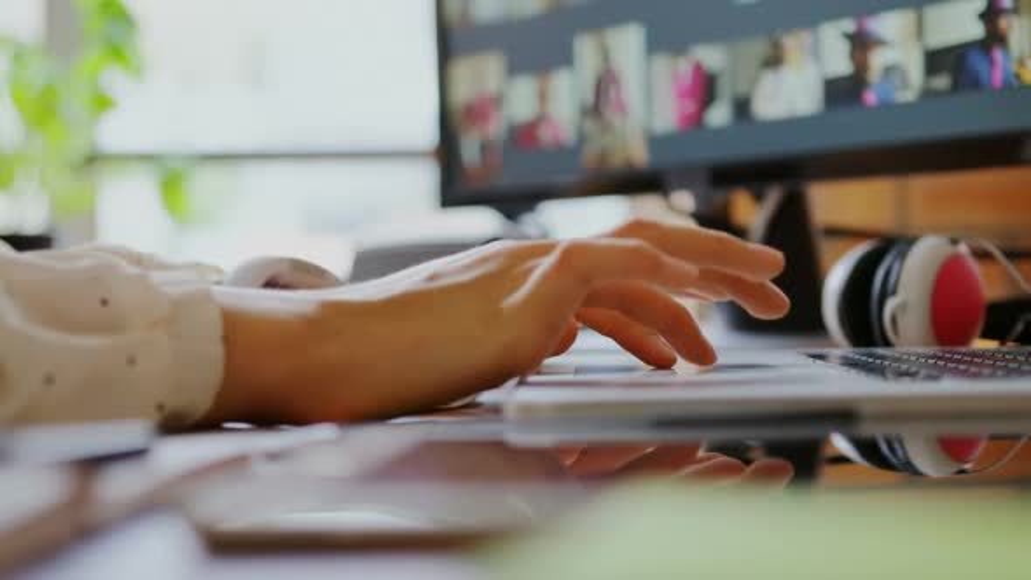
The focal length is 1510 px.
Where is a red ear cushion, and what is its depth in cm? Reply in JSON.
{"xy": [958, 303], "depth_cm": 91.4}
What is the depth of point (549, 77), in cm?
121.1
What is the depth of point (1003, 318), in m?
0.953
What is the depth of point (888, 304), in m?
0.911
